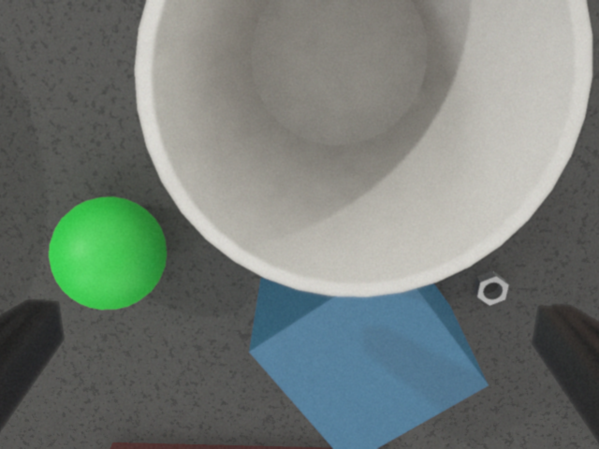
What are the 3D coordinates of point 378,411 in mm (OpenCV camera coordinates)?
(23, 54, 175)

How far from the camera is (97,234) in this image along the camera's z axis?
17.5cm

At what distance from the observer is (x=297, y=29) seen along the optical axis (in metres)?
0.18

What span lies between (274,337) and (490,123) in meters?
0.08

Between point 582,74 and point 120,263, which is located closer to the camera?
point 582,74

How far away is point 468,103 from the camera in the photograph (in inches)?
6.11

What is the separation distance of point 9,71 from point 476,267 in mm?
167

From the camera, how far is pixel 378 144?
0.611ft

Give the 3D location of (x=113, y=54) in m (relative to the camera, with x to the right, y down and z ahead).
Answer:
(-0.058, -0.053, 0.188)

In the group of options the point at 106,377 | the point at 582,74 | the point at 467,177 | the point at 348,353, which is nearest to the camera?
the point at 582,74

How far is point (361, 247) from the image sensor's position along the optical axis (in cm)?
14.0

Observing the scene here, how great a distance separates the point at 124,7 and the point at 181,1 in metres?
0.08

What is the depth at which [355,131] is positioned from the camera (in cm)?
19.2

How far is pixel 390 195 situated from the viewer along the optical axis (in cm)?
15.8

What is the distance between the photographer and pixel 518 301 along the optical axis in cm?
21.6

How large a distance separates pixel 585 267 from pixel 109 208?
0.16 metres
